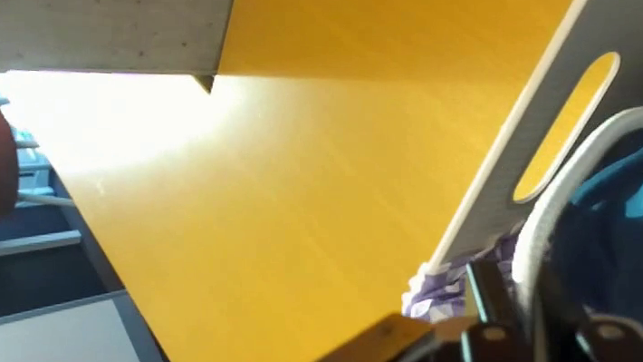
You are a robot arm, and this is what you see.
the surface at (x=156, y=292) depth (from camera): 110.0 centimeters
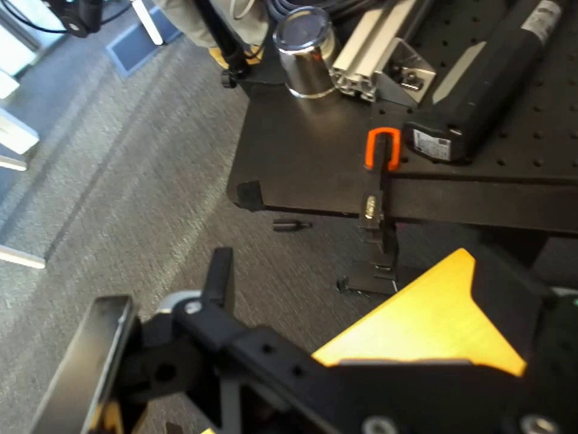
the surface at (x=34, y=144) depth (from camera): 180.5 centimeters
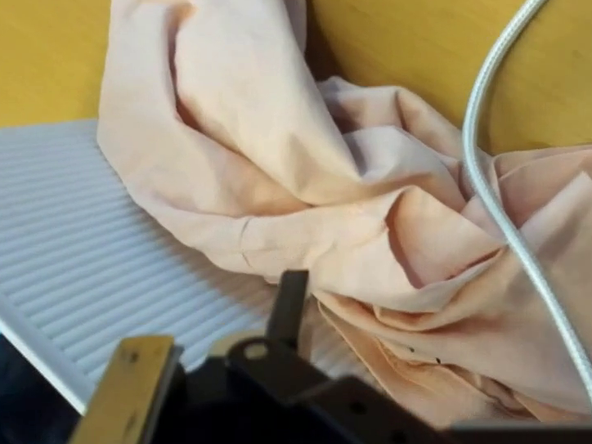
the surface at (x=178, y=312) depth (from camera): 24.5 centimeters
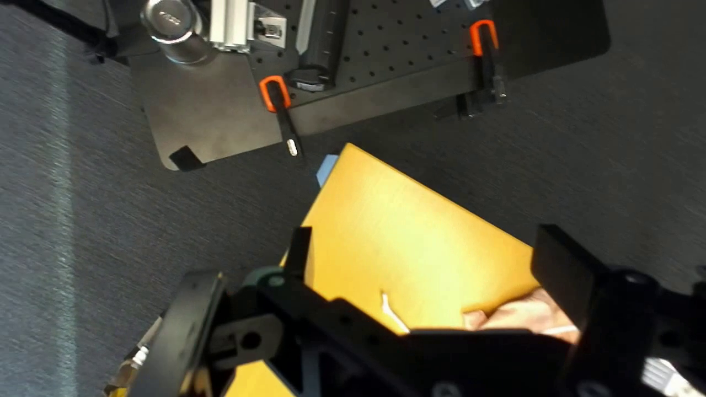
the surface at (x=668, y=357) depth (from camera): 11.6 centimeters
